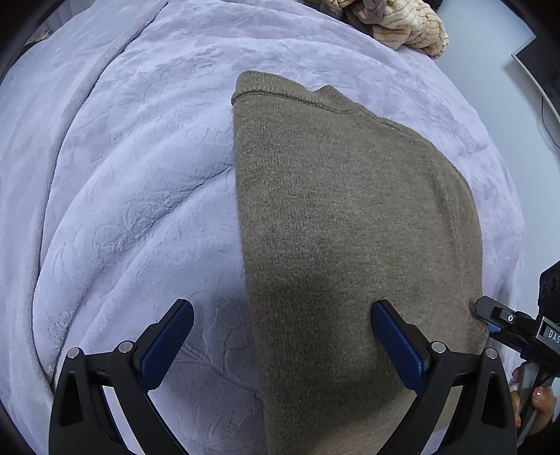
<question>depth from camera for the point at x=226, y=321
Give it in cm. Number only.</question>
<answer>11.5</answer>
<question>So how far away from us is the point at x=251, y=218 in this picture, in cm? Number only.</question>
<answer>10.6</answer>
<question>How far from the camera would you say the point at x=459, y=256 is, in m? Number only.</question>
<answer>0.133</answer>
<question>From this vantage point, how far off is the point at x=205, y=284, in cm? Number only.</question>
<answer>11.5</answer>
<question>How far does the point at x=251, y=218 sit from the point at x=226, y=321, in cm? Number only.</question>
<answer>6.0</answer>
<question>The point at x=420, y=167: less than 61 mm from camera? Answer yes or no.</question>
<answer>No</answer>
